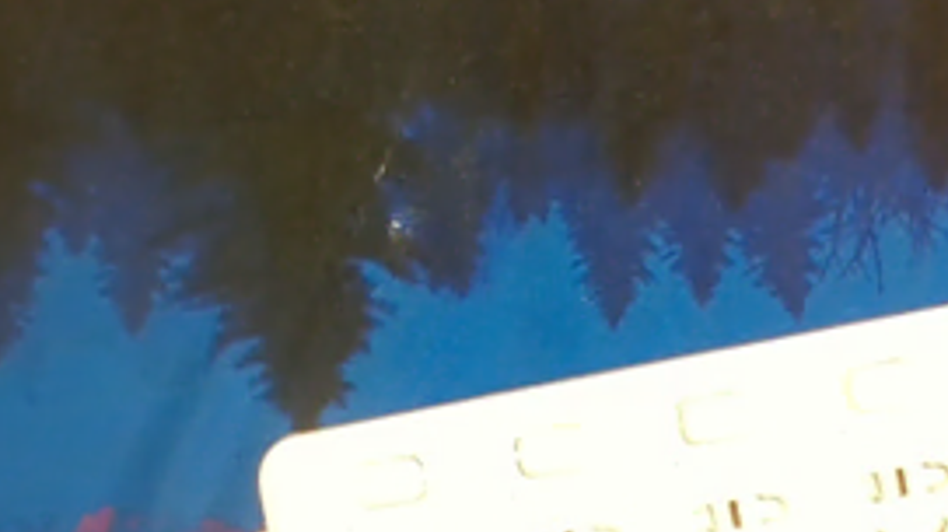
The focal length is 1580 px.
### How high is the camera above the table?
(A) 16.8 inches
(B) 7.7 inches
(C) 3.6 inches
A

